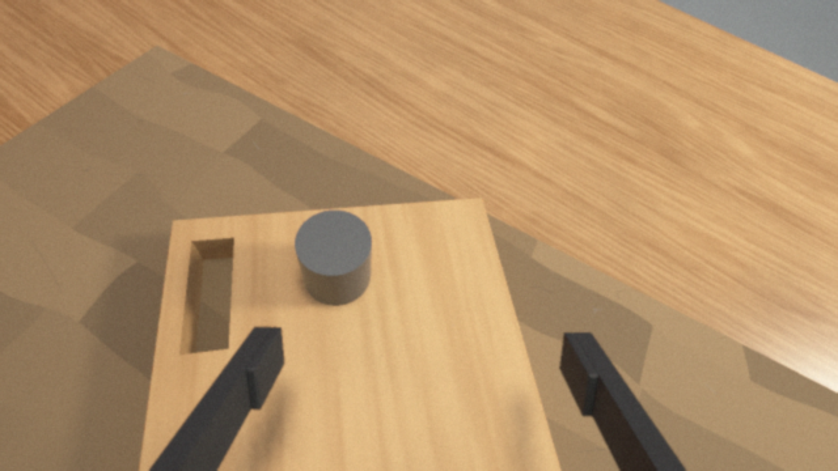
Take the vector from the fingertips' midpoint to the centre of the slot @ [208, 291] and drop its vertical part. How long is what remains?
9 centimetres.
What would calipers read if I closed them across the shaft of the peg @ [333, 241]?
3 centimetres.
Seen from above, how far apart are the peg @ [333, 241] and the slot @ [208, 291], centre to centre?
5 centimetres.
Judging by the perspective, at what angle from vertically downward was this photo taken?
32 deg.
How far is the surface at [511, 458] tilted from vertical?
90 deg.
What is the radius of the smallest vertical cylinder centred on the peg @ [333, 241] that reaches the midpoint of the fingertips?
5 centimetres.
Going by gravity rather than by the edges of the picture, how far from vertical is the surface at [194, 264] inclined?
2 deg.
